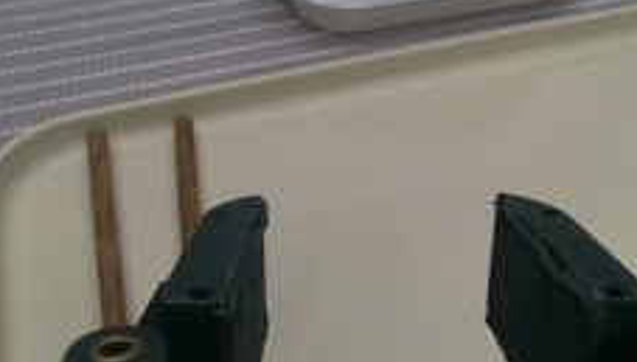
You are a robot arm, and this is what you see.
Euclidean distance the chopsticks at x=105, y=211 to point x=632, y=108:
20 centimetres.
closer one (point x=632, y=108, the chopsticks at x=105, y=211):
The chopsticks at x=105, y=211.
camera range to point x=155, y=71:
26 centimetres.
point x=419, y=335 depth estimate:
18 centimetres.
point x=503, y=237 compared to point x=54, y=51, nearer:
Point x=503, y=237.
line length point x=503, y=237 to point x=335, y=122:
14 centimetres.
